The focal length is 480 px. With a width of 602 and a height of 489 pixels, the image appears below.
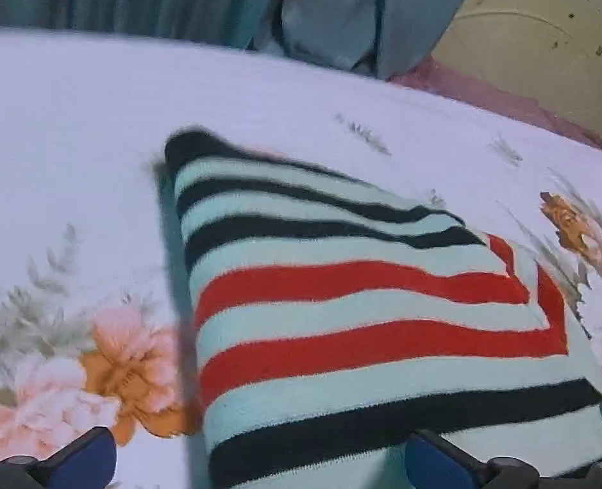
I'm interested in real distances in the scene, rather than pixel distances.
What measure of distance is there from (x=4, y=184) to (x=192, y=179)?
4.42 inches

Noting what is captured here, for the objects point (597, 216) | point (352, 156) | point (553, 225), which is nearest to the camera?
point (352, 156)

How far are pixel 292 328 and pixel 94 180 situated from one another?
163mm

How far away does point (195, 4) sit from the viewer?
1307 millimetres

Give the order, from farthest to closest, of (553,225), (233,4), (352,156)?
(233,4)
(553,225)
(352,156)

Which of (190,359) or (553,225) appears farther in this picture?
(553,225)

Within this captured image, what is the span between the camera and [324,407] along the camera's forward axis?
0.533 ft

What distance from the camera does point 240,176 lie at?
0.25m

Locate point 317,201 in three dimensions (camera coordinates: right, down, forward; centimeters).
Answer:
(0.9, -2.3, 25.6)

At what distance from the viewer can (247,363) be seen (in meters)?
0.17

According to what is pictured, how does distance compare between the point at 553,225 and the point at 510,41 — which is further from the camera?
the point at 510,41

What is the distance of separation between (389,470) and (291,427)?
3.8 centimetres

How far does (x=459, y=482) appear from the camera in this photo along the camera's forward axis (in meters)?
0.10

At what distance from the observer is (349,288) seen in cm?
20.7

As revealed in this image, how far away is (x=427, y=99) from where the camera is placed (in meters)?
0.57

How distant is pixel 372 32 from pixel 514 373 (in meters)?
1.47

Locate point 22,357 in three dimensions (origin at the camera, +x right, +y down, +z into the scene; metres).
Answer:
(-0.118, 0.045, 0.174)

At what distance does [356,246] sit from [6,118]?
25.5 centimetres

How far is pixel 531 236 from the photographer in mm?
413

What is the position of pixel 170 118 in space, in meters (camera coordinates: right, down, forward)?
(-0.095, -0.097, 0.342)

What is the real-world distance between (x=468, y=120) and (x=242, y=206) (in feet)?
1.42

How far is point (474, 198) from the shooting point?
41.7cm
